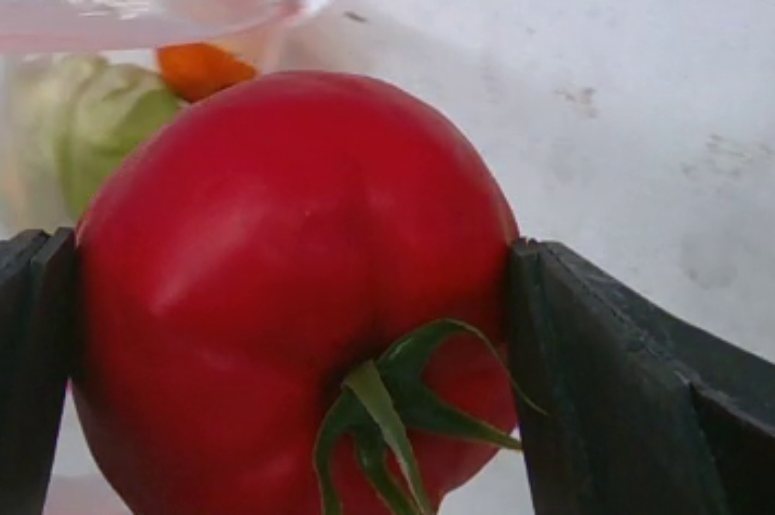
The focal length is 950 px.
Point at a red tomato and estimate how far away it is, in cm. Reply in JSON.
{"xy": [297, 230], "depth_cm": 12.6}
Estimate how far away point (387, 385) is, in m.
0.127
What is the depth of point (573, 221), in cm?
42.3
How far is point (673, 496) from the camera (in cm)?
8.2
